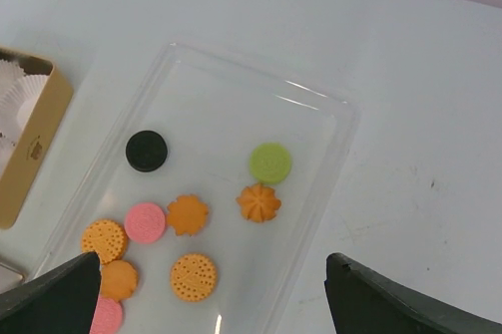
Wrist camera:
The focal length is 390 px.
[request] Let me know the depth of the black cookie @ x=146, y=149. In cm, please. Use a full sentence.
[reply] The distance from the camera to the black cookie @ x=146, y=149 is 42.8 cm.
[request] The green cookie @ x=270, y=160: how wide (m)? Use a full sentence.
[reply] A grasp on the green cookie @ x=270, y=160 requires a jaw opening of about 0.044 m.
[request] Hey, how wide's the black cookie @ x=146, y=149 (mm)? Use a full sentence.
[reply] The real-world width of the black cookie @ x=146, y=149 is close to 46 mm.
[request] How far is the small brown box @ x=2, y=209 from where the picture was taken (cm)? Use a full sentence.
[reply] The small brown box @ x=2, y=209 has a depth from the camera of 40.3 cm.
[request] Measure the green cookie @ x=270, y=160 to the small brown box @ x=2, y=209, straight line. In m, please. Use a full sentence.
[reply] The green cookie @ x=270, y=160 and the small brown box @ x=2, y=209 are 0.286 m apart.
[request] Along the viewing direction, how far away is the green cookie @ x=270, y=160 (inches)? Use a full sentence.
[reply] Measured from the camera, the green cookie @ x=270, y=160 is 16.3 in away.
